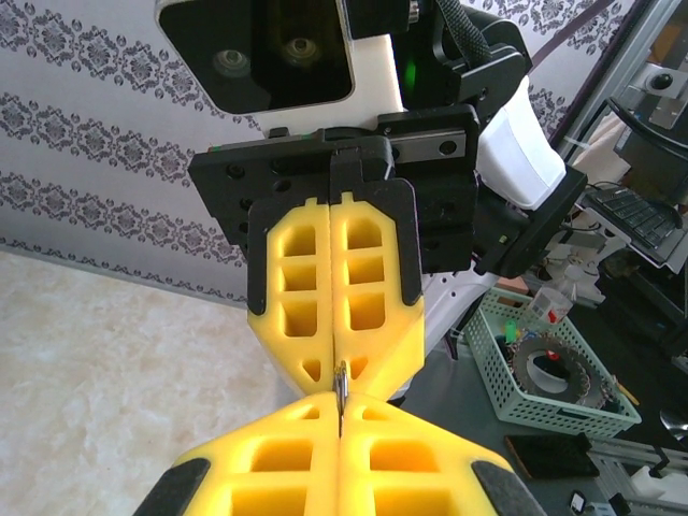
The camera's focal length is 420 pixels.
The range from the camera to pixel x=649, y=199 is 84 centimeters.
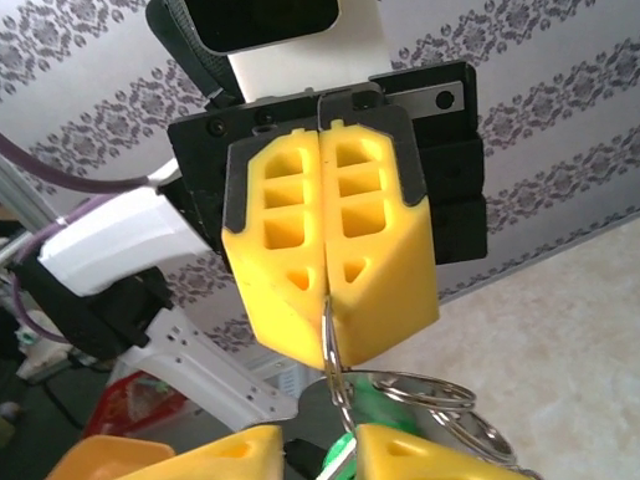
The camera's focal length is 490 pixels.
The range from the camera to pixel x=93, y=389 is 270 centimeters.
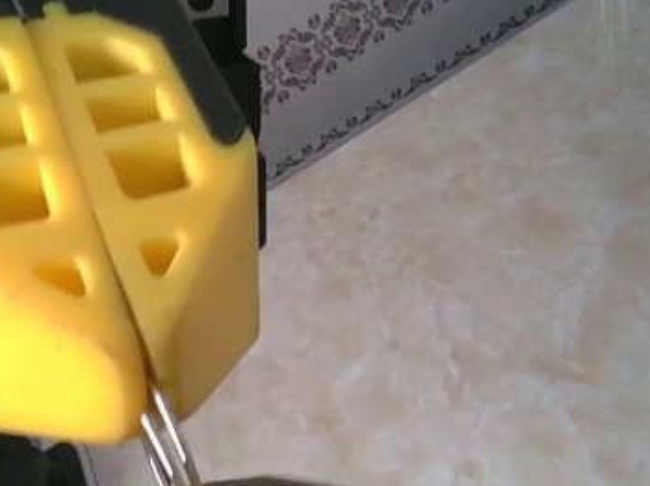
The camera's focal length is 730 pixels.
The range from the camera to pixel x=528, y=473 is 49 centimeters.
